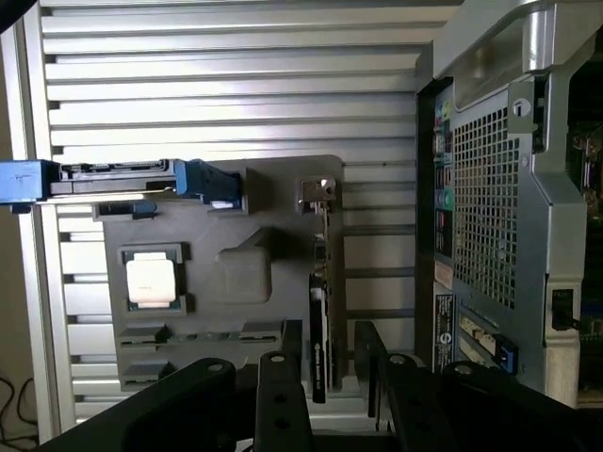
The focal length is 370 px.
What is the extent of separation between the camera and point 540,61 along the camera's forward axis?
16.7cm

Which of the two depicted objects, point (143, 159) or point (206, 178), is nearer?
point (206, 178)

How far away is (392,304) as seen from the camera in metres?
0.34

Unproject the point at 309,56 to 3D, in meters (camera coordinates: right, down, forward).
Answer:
(0.008, -0.154, 0.326)

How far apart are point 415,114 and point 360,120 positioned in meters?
0.05

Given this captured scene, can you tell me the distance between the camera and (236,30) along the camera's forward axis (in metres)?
0.33

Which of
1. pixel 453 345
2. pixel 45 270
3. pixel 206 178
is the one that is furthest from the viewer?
pixel 45 270

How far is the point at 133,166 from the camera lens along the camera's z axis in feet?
0.59

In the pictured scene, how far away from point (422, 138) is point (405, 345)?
188mm

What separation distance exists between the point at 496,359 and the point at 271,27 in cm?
31.0

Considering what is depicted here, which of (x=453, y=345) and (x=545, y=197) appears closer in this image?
(x=545, y=197)

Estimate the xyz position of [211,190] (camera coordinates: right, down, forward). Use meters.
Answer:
(-0.052, -0.023, 0.214)

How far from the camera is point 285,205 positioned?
1.089 feet

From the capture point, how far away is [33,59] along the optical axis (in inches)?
13.01

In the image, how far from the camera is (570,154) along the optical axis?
308 millimetres

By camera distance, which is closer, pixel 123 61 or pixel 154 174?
pixel 154 174

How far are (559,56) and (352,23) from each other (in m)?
0.20

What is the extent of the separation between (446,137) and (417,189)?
0.163ft

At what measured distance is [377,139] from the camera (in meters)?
0.33

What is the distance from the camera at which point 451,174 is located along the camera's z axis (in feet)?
0.92

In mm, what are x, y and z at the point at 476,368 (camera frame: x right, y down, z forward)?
(49, 39, 103)

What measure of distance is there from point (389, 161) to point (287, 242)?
0.12 meters

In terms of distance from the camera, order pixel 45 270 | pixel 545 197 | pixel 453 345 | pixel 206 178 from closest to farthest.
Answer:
pixel 545 197 → pixel 206 178 → pixel 453 345 → pixel 45 270
